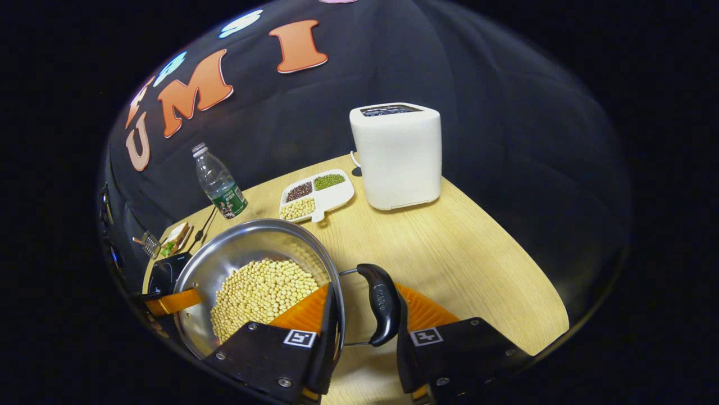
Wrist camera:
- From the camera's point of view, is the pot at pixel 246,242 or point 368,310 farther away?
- The pot at pixel 246,242 is more distant.
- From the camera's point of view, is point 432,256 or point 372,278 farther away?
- Point 432,256 is more distant.
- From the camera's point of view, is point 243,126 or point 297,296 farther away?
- Point 243,126 is more distant.
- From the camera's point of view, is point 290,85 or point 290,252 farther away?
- Point 290,85 is more distant.
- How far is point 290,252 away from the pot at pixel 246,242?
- It comes to 73 mm.
